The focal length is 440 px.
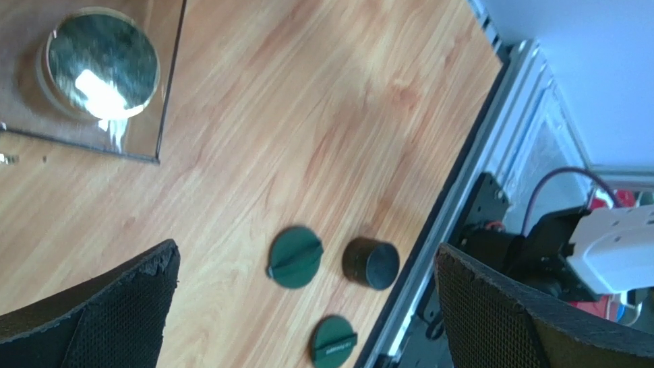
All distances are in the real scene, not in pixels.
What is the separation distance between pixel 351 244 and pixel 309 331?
0.285ft

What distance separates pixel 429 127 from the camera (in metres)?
0.479

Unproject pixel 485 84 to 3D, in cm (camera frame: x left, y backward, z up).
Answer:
(-19.2, -54.4, 12.1)

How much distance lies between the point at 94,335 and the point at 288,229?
0.274 metres

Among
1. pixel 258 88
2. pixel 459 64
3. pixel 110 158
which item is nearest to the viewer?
pixel 110 158

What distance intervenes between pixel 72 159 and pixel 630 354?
0.282 metres

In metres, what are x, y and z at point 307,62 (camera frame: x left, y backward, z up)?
(0.017, -0.370, 0.102)

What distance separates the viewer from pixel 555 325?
82mm

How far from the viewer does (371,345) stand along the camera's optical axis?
17.54 inches

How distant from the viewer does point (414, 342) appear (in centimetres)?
47.7

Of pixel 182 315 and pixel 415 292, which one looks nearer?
pixel 182 315

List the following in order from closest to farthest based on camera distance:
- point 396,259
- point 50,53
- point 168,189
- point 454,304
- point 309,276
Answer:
1. point 454,304
2. point 50,53
3. point 168,189
4. point 309,276
5. point 396,259

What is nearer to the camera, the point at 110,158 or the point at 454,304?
the point at 454,304

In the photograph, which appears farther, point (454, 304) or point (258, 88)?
point (258, 88)

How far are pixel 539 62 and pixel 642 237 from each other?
1.145 ft

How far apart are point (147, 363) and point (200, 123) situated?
22.0cm

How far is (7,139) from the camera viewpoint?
0.778 feet

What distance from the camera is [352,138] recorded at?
0.407 metres

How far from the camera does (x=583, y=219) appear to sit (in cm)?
40.4

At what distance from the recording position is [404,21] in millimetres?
446

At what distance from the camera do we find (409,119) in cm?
45.7

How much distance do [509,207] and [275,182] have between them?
35.7 cm

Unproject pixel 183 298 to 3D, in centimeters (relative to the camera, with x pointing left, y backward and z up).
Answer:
(10.4, -30.7, -8.3)
